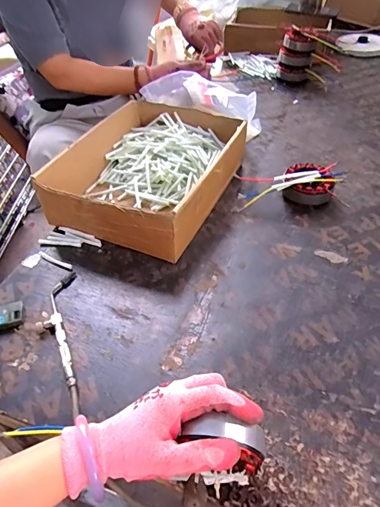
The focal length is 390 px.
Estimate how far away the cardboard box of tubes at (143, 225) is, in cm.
67.6
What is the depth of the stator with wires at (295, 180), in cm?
67.2
